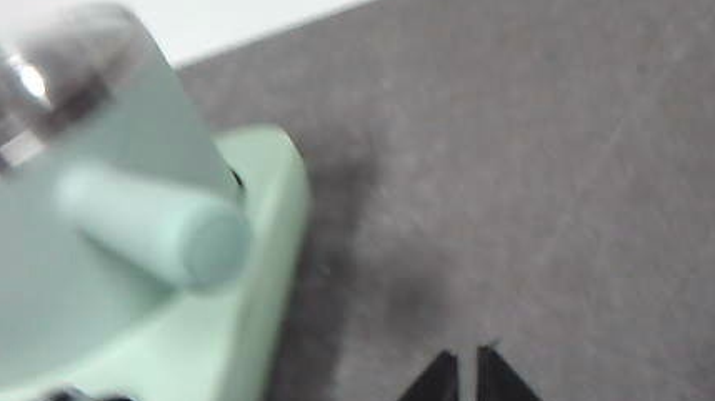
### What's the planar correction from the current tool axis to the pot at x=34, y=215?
6.1 in to the left / 1.3 in down

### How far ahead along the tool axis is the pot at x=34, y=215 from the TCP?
~5.8 in

